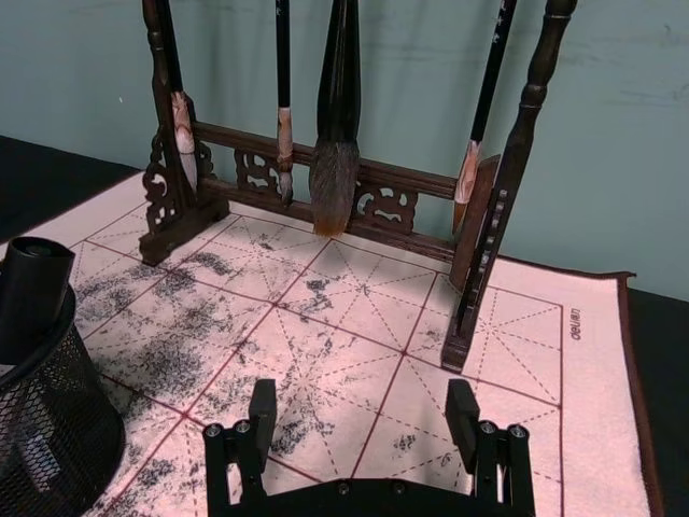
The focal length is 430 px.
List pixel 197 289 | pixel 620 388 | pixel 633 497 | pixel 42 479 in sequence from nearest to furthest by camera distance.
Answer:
pixel 42 479, pixel 633 497, pixel 620 388, pixel 197 289

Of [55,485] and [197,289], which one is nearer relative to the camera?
[55,485]

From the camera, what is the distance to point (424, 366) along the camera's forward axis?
0.28 metres

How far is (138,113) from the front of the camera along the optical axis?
0.47m

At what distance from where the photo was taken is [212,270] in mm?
346

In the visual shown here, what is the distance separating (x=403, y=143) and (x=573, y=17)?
15.1 centimetres

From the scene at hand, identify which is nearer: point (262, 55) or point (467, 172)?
point (467, 172)

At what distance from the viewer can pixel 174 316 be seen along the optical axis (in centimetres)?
30.3

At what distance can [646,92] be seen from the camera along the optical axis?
29.3 centimetres

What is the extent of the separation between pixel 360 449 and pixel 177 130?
0.24 m

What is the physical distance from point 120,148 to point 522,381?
1.620 feet

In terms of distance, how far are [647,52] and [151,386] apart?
1.269 ft

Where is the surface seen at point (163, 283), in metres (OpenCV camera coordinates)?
(-0.140, 0.020, 0.331)

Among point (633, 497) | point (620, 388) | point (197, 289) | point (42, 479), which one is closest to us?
point (42, 479)

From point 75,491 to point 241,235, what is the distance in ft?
0.78

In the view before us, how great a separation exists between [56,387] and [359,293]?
0.21 m

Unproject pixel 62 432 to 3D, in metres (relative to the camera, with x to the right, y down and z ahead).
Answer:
(-0.116, 0.073, 0.175)

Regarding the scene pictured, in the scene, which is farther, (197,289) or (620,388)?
(197,289)

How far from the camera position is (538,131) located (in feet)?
1.09

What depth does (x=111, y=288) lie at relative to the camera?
0.32 meters

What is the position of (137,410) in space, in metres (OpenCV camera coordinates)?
(-0.117, 0.087, 0.241)

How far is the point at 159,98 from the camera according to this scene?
0.31 metres

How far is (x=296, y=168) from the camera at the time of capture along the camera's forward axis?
38.9 centimetres
